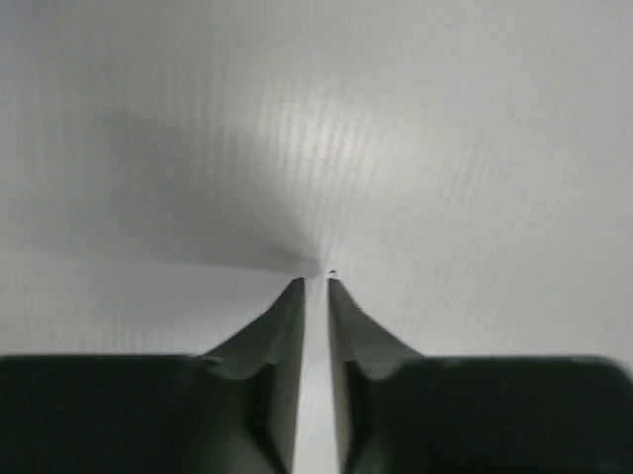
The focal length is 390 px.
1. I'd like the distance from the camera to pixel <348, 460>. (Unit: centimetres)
7.3 centimetres
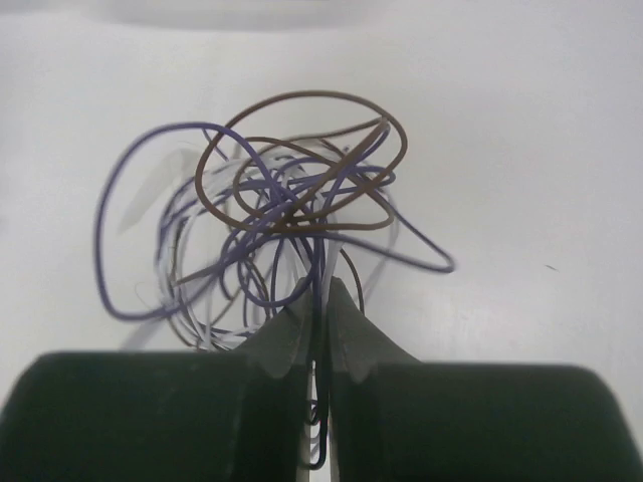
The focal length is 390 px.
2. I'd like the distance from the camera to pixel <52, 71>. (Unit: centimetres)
36.5 centimetres
